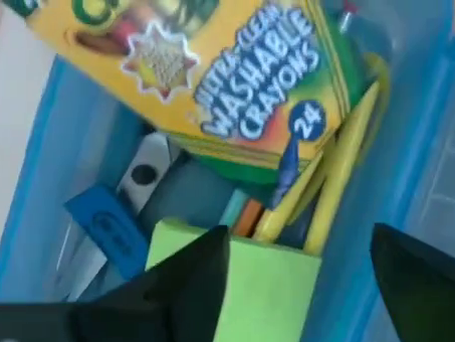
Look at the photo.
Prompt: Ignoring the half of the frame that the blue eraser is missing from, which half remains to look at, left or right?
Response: Left.

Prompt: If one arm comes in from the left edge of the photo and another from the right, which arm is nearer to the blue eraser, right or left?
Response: Left.

